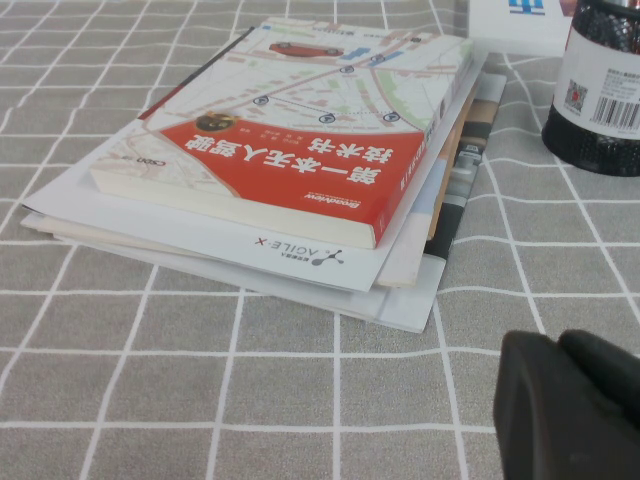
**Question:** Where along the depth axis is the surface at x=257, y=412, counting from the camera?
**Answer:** Approximately 25.5 centimetres.

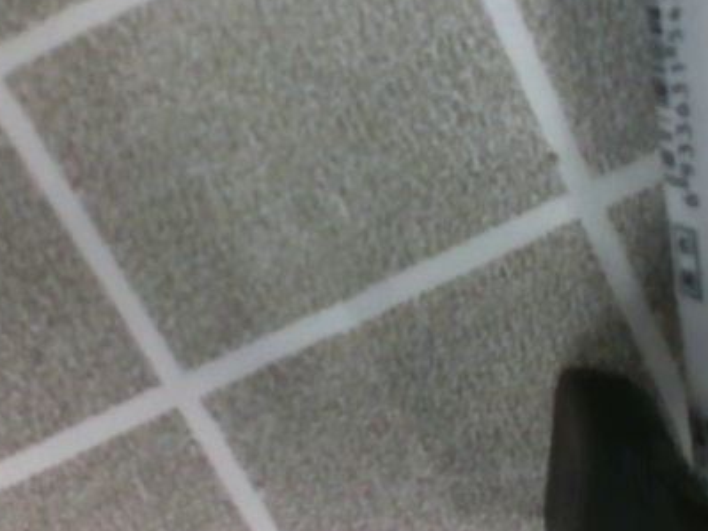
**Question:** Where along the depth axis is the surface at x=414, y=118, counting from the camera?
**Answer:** Approximately 10.3 centimetres.

